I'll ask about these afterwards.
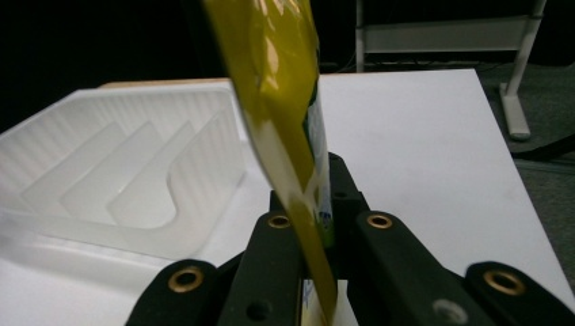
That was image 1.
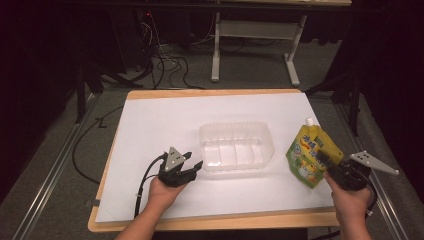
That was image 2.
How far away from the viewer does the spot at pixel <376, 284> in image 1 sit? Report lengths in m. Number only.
0.061
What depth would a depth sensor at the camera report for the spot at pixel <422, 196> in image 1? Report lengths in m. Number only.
0.258
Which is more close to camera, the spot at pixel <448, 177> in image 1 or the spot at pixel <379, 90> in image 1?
spot at pixel <448, 177> in image 1
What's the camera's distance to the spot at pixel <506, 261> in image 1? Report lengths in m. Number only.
0.201
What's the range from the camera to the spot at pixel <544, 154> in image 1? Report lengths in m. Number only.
1.118
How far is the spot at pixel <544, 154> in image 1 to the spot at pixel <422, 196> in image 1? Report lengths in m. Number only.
1.222
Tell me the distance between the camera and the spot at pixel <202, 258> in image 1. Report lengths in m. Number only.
0.247
